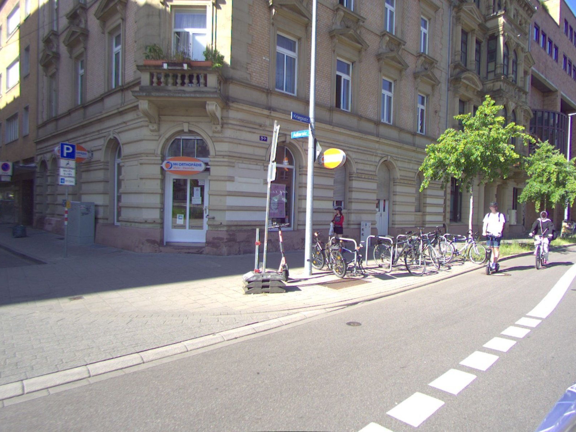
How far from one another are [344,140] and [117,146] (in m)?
8.65

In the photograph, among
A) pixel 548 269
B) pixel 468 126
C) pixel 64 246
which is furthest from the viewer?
pixel 468 126

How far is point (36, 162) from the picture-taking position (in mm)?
18979

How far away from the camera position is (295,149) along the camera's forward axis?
42.4 ft

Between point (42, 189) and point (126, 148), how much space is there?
33.4 ft

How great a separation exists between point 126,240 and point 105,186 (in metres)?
2.87

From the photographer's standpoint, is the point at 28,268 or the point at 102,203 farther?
the point at 102,203

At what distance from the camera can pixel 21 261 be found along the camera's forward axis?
1020 cm

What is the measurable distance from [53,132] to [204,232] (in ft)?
33.8

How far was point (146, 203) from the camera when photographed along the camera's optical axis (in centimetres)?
1110

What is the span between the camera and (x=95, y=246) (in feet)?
40.5

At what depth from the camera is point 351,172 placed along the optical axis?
14773 millimetres

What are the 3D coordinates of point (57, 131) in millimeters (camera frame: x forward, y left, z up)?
(16101, 10313, 3643)

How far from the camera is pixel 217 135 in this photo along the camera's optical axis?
432 inches

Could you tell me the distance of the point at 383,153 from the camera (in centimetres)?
1580

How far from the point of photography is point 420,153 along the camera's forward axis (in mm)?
17778

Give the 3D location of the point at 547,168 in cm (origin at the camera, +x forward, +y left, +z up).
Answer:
(2061, -1514, 267)

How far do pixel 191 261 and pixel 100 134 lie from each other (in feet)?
23.0

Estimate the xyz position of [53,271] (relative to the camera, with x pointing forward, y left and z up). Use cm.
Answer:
(818, 531, -122)

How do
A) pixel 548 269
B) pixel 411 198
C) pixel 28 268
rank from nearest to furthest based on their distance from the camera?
pixel 28 268 → pixel 548 269 → pixel 411 198

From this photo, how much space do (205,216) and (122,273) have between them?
365cm

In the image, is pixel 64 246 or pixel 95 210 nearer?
pixel 64 246

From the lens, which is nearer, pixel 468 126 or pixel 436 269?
pixel 436 269
